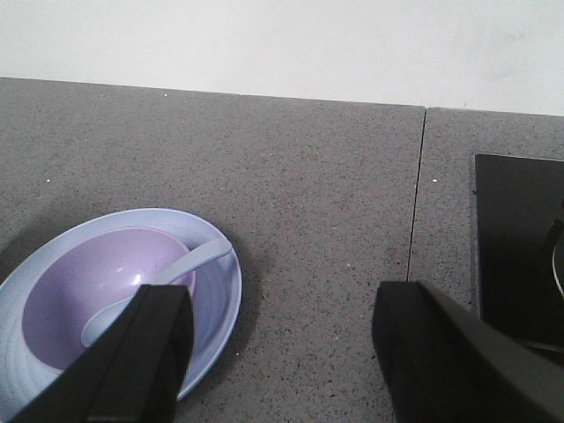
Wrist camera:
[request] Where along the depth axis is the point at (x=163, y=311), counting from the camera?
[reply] I'd estimate 9.7 cm.
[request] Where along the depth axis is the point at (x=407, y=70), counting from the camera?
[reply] I'd estimate 57.8 cm.
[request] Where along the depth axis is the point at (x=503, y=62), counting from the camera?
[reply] I'd estimate 53.8 cm.
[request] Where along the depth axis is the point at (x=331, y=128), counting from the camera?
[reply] I'd estimate 58.8 cm.
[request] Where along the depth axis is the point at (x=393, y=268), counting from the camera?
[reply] I'd estimate 40.7 cm.
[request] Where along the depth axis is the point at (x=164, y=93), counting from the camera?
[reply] I'd estimate 70.6 cm.
